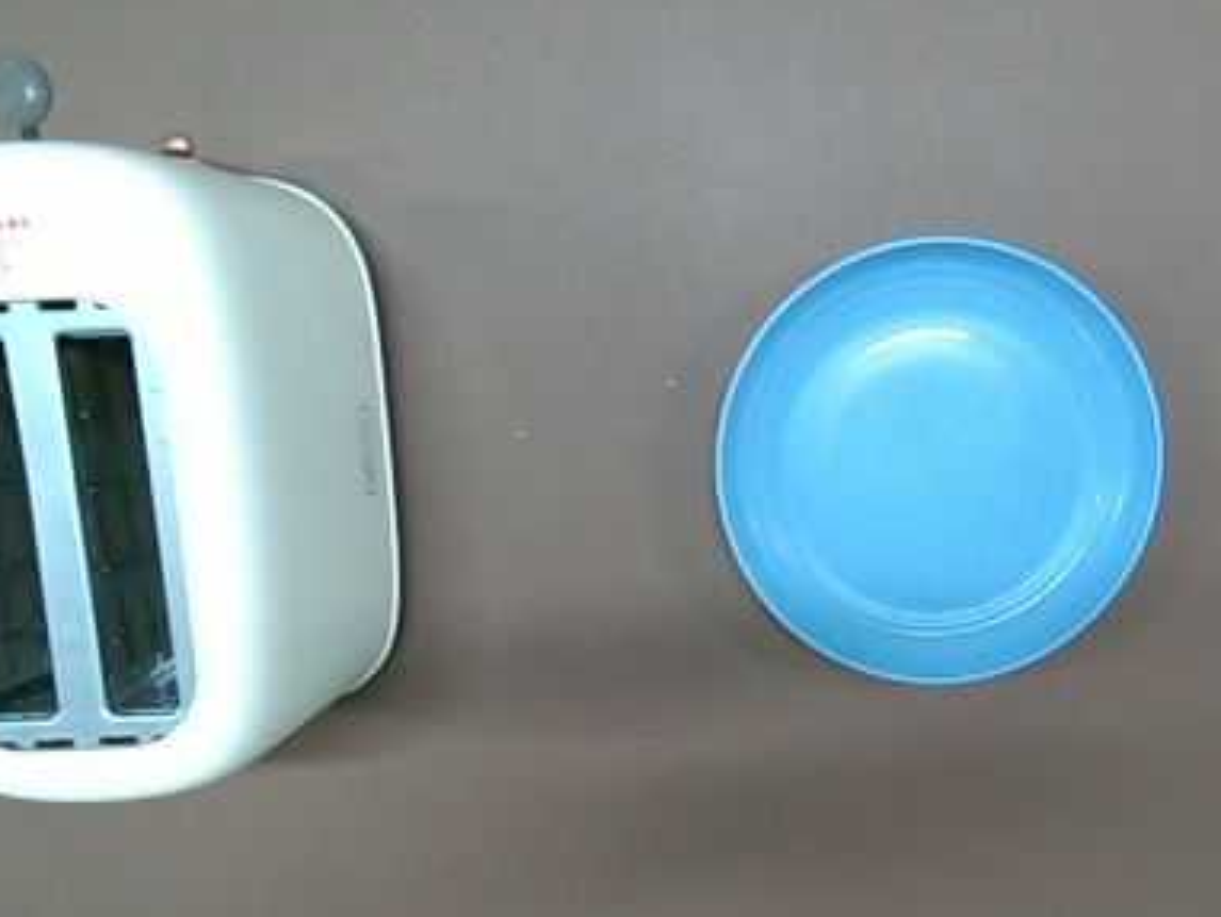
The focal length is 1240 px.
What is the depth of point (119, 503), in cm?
42.6
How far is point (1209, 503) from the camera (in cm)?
57.8
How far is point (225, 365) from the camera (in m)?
0.406
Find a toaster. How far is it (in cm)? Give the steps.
Position in the image: (110, 356)
Endpoints: (83, 144), (164, 793)
Apparent size = √((164 − 83)² + (793 − 144)²) = 654 px
Actual size ≈ 21.6 cm
Distance = focal length × actual size ÷ apparent size = 1240 × 21.6 ÷ 654 = 41.0 cm
